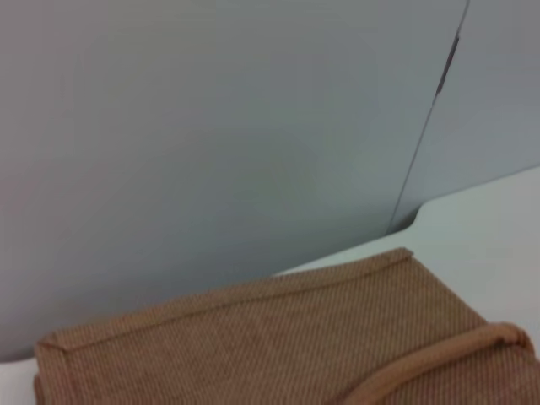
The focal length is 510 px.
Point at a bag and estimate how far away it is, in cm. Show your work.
Location: (278, 337)
Endpoints: (80, 326), (516, 326)
Size in pixels = 516 - 80 = 436 px
Physical size ≈ 25.1 cm
Distance = focal length × physical size / size in pixels = 510 × 25.1 / 436 = 29.4 cm
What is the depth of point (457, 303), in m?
0.337
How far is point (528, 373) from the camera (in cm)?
29.7
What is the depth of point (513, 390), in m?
0.286
